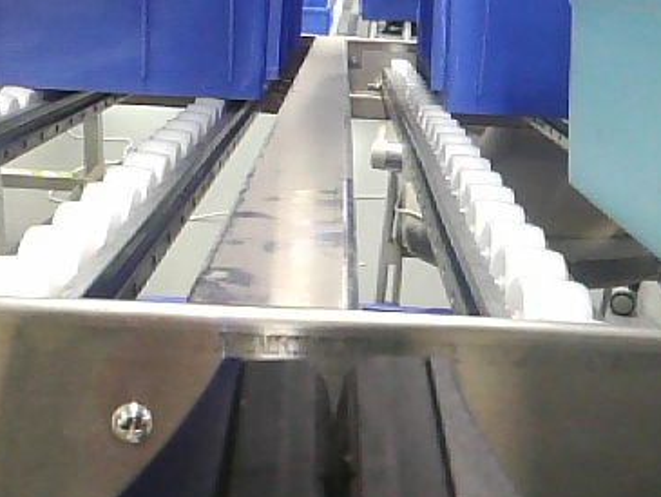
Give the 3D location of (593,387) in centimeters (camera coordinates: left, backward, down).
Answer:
(-5.6, -19.7, 2.9)

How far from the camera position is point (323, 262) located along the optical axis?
312 mm

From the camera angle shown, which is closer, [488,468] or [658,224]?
[488,468]

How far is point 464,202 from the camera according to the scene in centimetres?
42.6

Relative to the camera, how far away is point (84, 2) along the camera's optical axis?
656 mm

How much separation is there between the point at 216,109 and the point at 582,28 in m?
0.30

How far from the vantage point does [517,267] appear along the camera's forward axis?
331mm

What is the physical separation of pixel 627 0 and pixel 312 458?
1.187 feet

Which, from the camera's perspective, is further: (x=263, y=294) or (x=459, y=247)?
(x=459, y=247)

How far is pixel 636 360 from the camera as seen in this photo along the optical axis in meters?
0.20

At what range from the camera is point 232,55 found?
0.67 metres

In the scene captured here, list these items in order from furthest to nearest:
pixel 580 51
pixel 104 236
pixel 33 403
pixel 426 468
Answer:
1. pixel 580 51
2. pixel 104 236
3. pixel 33 403
4. pixel 426 468

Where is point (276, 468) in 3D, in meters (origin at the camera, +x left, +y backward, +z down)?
(0.005, -0.089, 0.021)

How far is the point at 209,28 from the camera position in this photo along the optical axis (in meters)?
0.66

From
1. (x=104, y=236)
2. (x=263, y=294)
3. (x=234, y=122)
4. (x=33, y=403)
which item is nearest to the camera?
(x=33, y=403)

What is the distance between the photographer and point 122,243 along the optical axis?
1.236 feet

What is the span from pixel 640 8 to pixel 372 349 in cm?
25.7

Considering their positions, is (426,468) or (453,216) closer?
(426,468)

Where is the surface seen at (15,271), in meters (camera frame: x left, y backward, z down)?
(0.105, -0.301, 0.007)

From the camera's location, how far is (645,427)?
19.5 centimetres

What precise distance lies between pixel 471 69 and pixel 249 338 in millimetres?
507

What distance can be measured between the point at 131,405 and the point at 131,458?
11 millimetres

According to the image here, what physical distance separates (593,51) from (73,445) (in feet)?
1.16
